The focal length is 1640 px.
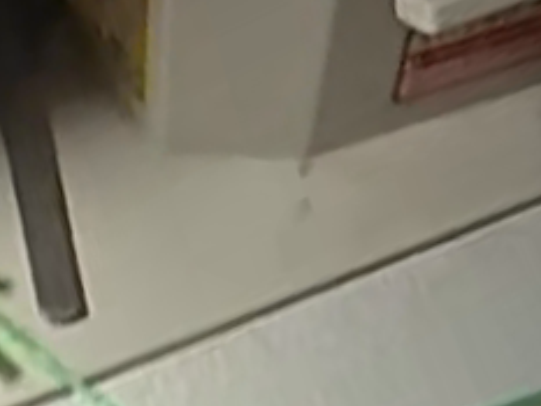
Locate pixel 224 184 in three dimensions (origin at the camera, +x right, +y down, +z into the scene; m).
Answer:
(-0.011, -0.005, 0.403)

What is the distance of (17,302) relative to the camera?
37.6 centimetres

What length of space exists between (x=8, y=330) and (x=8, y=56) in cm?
7.9

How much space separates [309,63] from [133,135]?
2.04 inches

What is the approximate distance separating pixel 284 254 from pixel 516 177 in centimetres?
6.3

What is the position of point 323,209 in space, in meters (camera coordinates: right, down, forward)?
(0.013, 0.002, 0.403)

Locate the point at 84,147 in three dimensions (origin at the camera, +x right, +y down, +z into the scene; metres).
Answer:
(-0.046, -0.014, 0.405)

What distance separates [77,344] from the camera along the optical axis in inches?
14.53

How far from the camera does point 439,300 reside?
38.6 cm

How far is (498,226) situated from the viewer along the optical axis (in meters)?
0.399

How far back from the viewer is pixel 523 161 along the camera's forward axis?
41.4 centimetres

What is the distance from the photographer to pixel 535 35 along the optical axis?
413mm

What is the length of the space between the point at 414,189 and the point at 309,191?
26 mm

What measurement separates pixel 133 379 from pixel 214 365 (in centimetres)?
1.9

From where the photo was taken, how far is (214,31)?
0.373 meters

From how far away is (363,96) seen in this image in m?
0.399

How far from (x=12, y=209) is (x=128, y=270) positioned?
31mm

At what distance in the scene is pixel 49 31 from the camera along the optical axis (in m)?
0.423
